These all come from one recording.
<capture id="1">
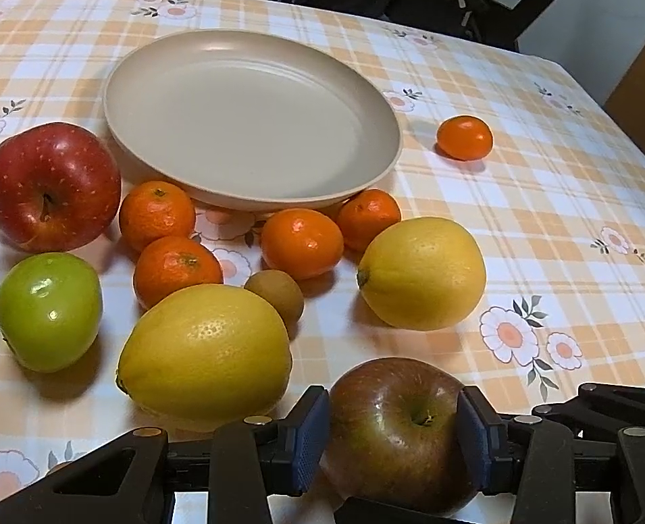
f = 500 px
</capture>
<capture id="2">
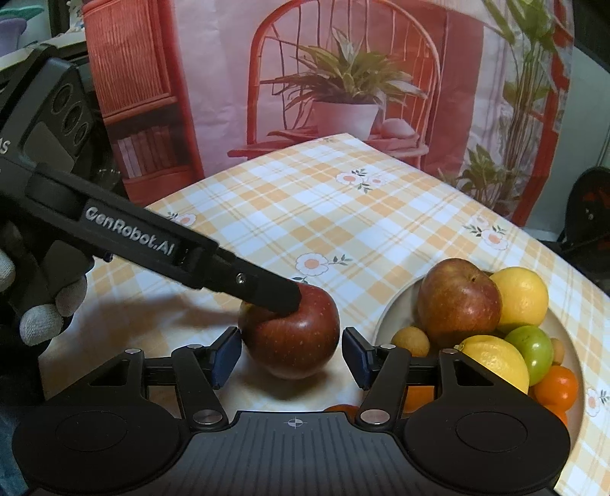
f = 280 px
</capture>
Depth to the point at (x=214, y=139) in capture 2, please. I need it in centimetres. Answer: Roughly 54.7 cm.
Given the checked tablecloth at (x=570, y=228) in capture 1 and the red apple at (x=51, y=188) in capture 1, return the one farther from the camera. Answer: The checked tablecloth is further.
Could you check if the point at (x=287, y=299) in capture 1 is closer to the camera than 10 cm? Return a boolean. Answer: False
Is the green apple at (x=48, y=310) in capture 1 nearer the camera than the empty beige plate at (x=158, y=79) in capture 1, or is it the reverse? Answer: The green apple sits closer.
